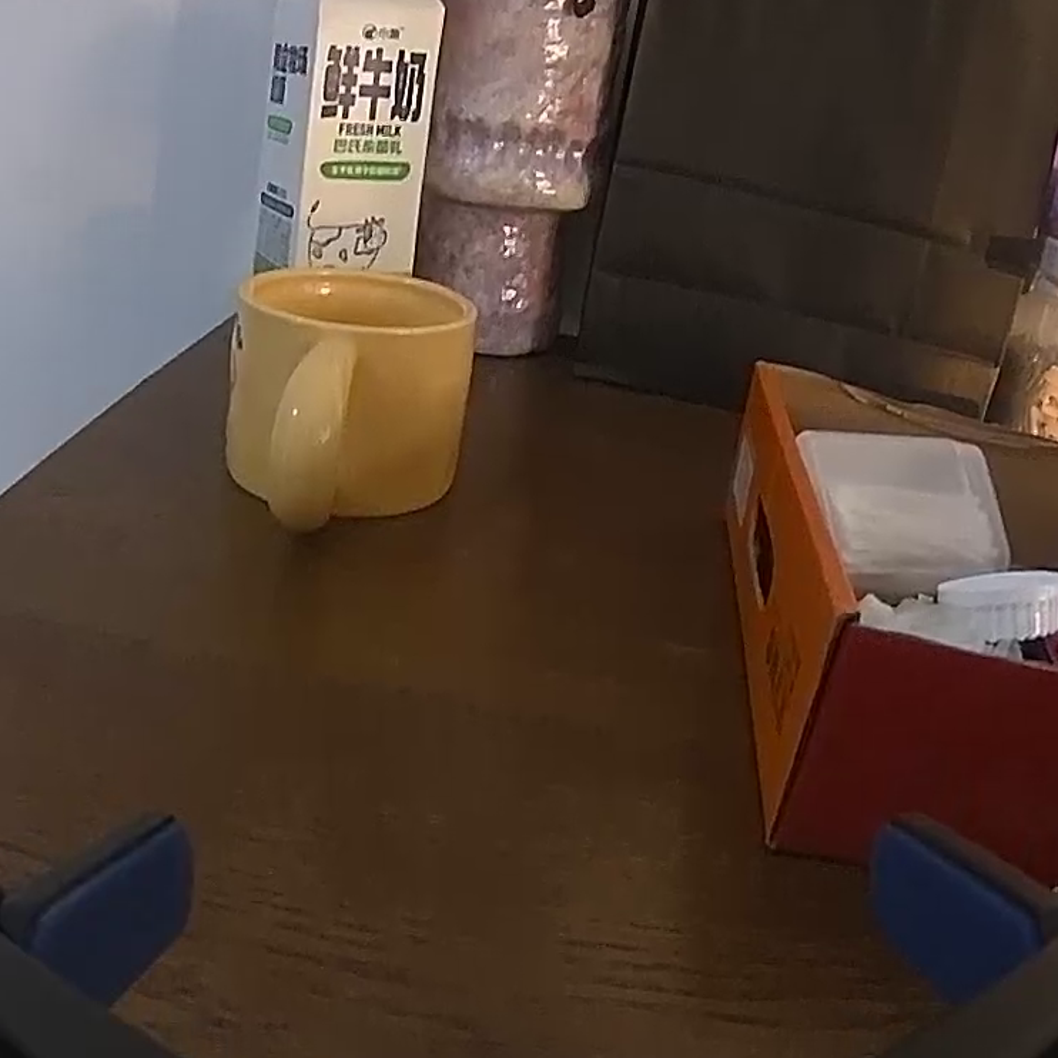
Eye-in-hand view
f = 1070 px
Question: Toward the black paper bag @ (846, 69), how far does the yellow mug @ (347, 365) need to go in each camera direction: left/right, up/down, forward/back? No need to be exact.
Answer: 242mm right / 213mm up / 184mm forward

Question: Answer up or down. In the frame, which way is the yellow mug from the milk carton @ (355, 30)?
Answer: down

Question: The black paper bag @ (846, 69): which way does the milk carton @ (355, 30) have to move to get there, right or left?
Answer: right

